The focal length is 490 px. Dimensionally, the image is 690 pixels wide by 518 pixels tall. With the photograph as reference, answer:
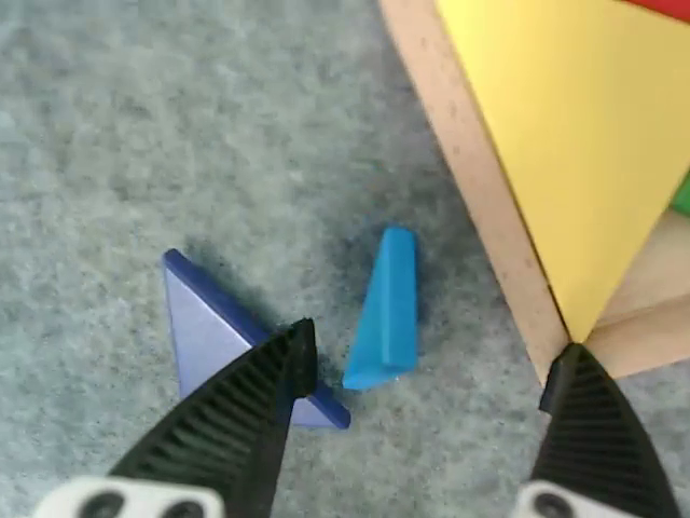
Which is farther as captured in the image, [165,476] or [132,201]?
[132,201]

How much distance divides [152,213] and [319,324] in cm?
5.9

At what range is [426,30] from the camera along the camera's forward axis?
105 millimetres

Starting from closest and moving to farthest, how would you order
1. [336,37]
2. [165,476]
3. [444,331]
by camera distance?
[165,476], [336,37], [444,331]

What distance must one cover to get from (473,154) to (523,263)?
0.029 meters

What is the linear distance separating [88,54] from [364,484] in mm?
153

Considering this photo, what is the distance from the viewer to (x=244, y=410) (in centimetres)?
9.5

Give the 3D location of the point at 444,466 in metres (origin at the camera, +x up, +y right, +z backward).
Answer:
(-0.067, 0.033, -0.155)

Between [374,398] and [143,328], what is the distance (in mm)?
78

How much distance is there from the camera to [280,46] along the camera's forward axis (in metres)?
0.121

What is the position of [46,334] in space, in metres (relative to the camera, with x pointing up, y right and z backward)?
(-0.027, -0.102, -0.170)

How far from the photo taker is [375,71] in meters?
0.119

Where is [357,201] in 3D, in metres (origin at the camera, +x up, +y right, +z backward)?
(0.014, 0.005, -0.131)

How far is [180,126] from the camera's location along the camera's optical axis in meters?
0.133

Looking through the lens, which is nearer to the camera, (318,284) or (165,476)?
(165,476)

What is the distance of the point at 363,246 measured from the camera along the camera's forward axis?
0.135 metres

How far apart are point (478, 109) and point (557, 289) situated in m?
0.047

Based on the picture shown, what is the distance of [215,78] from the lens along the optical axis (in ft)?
0.416

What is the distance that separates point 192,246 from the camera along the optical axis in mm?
145

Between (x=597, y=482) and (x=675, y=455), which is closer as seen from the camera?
(x=597, y=482)

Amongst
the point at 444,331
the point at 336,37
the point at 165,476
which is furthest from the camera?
the point at 444,331

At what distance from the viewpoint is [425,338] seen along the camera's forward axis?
0.469 feet

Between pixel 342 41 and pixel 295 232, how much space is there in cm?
5.1
